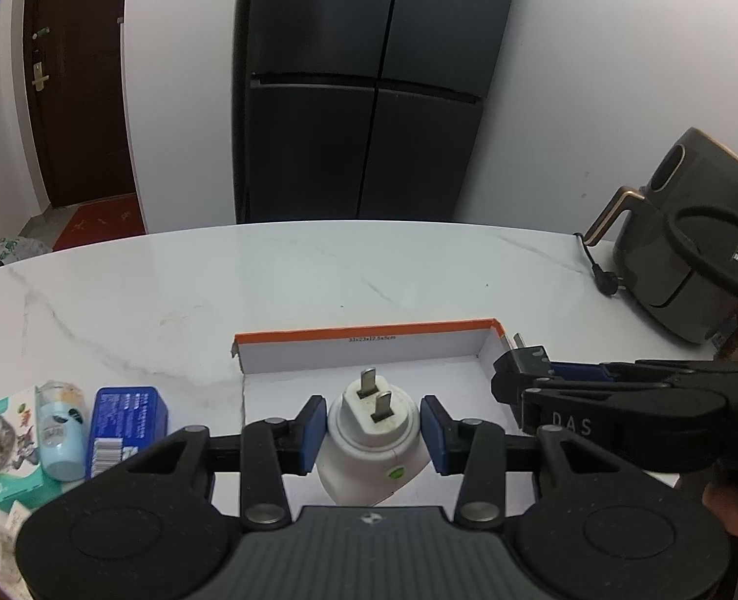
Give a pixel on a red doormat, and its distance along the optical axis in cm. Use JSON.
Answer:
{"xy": [100, 220], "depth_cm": 160.7}

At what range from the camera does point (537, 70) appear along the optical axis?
2.968ft

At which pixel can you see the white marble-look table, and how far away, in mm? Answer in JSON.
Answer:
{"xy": [327, 276], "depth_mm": 407}

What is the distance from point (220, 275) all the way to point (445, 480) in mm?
311

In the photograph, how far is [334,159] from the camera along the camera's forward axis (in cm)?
117.9

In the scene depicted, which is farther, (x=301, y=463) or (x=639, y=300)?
(x=639, y=300)

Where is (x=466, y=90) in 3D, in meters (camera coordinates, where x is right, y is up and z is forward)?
(0.335, 0.742, 1.099)

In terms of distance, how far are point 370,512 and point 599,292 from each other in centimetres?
54.8

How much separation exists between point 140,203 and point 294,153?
0.572 metres

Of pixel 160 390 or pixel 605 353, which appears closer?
pixel 160 390

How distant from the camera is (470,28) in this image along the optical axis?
930 millimetres

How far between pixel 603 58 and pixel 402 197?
88.9 cm

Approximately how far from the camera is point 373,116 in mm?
1099

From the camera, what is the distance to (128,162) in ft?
5.491

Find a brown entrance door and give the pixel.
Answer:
(78, 96)

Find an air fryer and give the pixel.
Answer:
(688, 242)

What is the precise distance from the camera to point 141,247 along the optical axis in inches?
15.93

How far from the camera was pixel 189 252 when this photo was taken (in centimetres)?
41.0

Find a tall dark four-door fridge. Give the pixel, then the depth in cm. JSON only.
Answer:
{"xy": [366, 100], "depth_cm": 105.8}

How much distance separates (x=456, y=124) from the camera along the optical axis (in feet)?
3.849

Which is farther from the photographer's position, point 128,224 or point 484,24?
point 128,224

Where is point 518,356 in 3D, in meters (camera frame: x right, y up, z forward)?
(0.086, -0.032, 0.197)
